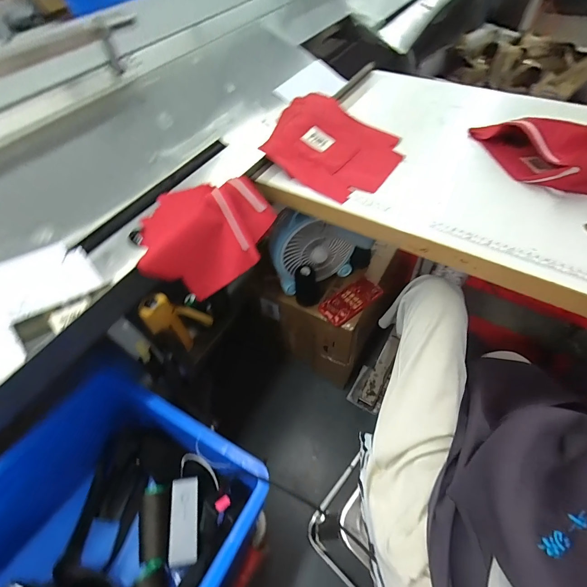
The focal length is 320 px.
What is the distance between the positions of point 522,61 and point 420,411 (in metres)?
1.678

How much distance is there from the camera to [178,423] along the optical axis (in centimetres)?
53.1

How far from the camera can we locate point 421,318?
531 mm

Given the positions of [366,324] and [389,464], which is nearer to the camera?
[389,464]

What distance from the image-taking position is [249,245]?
1.558 ft

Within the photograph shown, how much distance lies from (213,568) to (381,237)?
50.4 centimetres

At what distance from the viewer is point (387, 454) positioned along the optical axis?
448mm

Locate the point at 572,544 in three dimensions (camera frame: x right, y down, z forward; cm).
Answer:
(17.5, 15.8, 20.3)

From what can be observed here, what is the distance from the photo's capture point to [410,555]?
36.2cm

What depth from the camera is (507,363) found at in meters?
0.643

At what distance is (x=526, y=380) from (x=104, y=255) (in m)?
0.758

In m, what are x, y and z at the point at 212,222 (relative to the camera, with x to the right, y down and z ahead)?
(-0.117, -0.103, 0.467)

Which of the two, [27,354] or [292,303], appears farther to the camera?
[292,303]

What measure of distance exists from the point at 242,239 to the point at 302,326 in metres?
0.466

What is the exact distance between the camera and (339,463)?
946mm

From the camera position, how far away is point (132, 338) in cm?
60.7

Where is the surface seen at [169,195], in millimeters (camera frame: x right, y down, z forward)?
(-234, -184, 609)

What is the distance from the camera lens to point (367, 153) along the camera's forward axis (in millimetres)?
572

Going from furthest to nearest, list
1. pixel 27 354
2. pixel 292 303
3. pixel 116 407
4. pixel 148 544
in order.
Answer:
pixel 292 303, pixel 116 407, pixel 148 544, pixel 27 354

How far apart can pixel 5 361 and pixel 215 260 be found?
309 mm

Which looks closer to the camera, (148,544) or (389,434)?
(389,434)

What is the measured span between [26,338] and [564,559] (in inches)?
23.84

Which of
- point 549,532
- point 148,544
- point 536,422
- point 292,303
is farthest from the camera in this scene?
point 292,303
